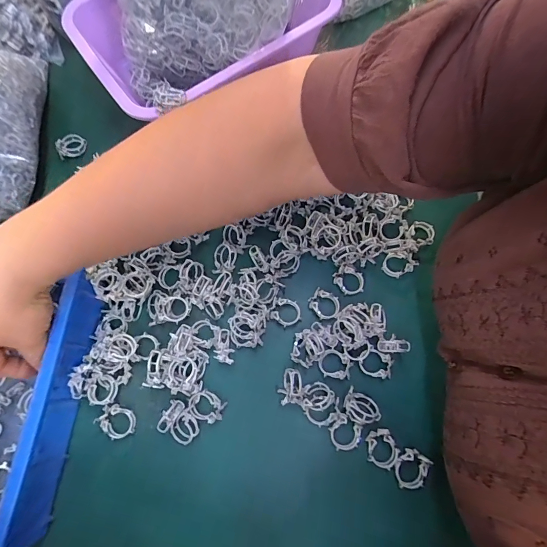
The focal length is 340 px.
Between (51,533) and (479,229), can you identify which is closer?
(479,229)

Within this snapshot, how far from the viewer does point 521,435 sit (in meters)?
0.198

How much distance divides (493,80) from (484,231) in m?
0.093

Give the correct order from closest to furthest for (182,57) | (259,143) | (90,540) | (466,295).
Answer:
1. (259,143)
2. (466,295)
3. (90,540)
4. (182,57)

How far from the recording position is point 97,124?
0.440 meters

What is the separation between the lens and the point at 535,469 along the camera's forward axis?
0.186 m

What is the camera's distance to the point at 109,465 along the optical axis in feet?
1.009

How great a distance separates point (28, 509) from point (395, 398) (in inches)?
12.77

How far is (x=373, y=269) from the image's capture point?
354 millimetres

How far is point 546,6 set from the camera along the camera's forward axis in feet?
0.487

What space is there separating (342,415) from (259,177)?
0.711 feet

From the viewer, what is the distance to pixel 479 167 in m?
0.191

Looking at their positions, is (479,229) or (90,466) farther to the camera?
(90,466)

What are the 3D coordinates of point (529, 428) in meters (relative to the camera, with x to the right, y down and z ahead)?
(0.147, 0.089, 0.196)

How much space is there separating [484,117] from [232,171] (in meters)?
0.145

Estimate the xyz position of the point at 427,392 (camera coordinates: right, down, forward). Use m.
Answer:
(0.146, 0.113, 0.325)

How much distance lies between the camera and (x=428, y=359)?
12.96 inches

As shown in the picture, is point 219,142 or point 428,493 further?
point 428,493

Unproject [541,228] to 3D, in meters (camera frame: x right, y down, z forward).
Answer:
(0.145, -0.024, 0.183)

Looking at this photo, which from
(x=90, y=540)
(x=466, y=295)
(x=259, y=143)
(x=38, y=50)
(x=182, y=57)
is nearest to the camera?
(x=259, y=143)

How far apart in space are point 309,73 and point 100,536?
1.257ft

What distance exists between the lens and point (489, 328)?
22.9 centimetres

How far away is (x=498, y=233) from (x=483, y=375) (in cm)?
9.7
